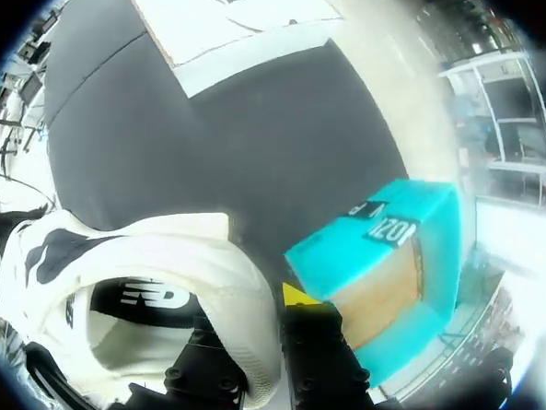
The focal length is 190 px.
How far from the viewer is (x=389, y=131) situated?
0.34 m

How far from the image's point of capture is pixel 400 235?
188 mm

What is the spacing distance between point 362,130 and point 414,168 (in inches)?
6.36

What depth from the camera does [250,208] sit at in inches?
12.23

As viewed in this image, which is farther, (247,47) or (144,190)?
(144,190)

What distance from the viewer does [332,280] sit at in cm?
18.9

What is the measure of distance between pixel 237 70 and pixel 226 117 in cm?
8.9

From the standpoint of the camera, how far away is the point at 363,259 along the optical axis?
0.631 feet

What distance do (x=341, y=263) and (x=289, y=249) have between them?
0.13 metres

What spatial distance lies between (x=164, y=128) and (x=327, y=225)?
1.071ft

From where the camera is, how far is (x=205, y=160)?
29.0 cm

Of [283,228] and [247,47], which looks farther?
[283,228]

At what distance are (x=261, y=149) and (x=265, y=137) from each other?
0.02 metres

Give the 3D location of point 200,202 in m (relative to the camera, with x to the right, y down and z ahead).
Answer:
(-0.116, -0.005, 0.296)

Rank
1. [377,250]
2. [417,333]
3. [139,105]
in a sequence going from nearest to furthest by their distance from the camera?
[377,250] → [139,105] → [417,333]

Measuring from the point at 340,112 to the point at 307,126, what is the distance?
76 mm

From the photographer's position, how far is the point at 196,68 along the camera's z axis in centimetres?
20.1

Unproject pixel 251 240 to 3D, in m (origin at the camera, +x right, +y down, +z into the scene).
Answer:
(-0.035, 0.059, 0.317)

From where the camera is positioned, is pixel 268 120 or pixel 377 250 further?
pixel 268 120

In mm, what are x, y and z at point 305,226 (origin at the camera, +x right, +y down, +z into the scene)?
(55, 36, 329)

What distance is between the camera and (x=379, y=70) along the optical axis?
0.30 m

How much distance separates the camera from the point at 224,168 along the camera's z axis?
0.30m

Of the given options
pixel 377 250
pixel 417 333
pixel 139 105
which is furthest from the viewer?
pixel 417 333
